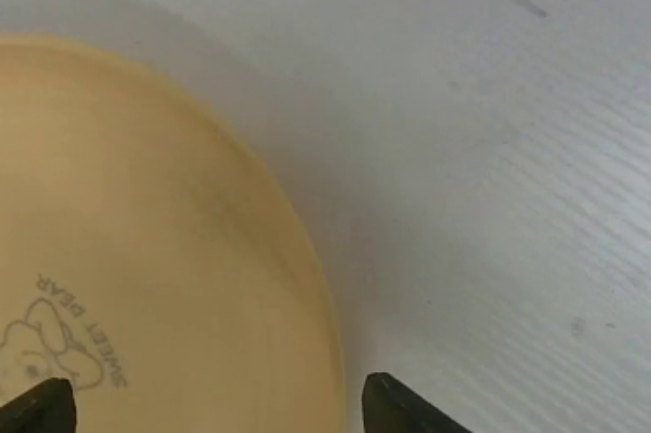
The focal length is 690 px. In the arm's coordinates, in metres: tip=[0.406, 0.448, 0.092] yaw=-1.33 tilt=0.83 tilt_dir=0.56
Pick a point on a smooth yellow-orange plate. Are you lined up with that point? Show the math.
Smooth yellow-orange plate: at (14, 210)
Going straight down, the gripper lands at: (276, 355)
Offset right in the picture ≈ -0.087 m
Offset up in the picture ≈ 0.042 m
Picture right, in the arm's axes = (cos(yaw), sin(yaw)) = (cos(-1.33), sin(-1.33)) = (0.238, -0.971)
Picture up, in the arm's axes = (-sin(yaw), cos(yaw)) = (0.971, 0.238)
Move = offset right × picture right + offset up × picture up = -0.087 × (0.238, -0.971) + 0.042 × (0.971, 0.238) = (0.020, 0.094) m
New position = tip + move = (0.406, 0.448) + (0.020, 0.094) = (0.426, 0.542) m
Distance to move = √(0.020² + 0.094²) = 0.096 m
Lined up (within 0.02 m)? 0.096 ≥ 0.02, so no
